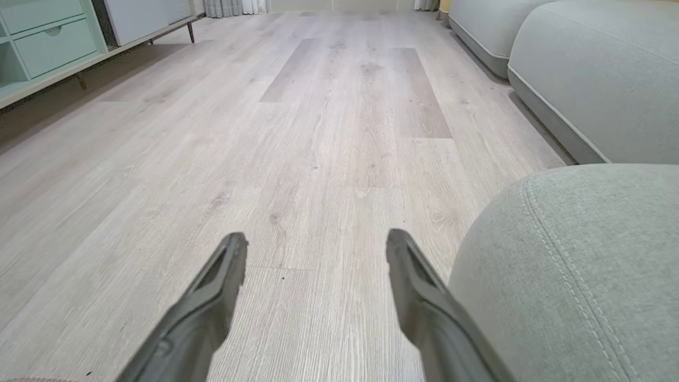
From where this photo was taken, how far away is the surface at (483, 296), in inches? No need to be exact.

14

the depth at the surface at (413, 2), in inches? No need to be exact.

138

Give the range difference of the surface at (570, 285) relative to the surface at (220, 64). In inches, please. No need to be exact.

-69

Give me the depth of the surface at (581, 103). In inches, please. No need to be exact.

38

